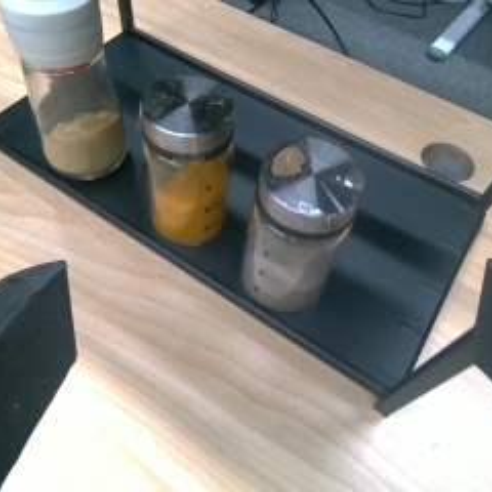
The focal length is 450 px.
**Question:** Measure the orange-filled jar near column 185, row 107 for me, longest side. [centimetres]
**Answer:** Roughly 11.8 centimetres at its longest.

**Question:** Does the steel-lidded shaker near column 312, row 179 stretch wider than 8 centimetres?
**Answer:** no

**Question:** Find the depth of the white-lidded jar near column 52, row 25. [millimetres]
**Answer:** Its depth is about 258 millimetres.

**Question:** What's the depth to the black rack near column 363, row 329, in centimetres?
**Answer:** Somewhere near 30.7 centimetres.

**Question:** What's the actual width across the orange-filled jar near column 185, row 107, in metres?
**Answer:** I'd estimate 0.052 metres.

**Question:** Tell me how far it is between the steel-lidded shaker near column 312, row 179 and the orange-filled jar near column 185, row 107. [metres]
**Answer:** They're about 0.085 metres apart.

